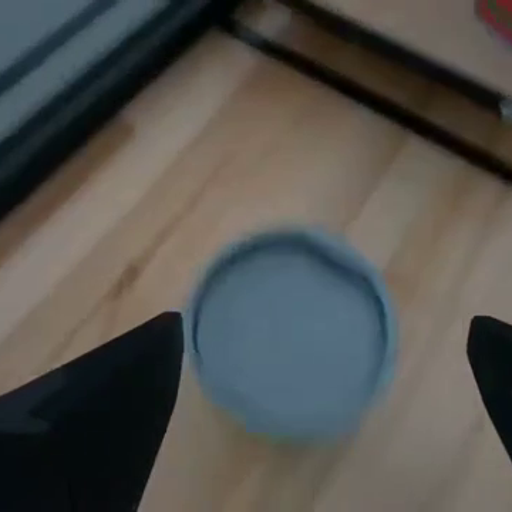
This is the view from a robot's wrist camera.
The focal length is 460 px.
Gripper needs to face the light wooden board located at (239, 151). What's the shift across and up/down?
left by 38 millimetres / up by 28 millimetres
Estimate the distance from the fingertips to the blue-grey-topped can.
33 millimetres
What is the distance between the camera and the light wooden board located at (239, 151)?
230 millimetres
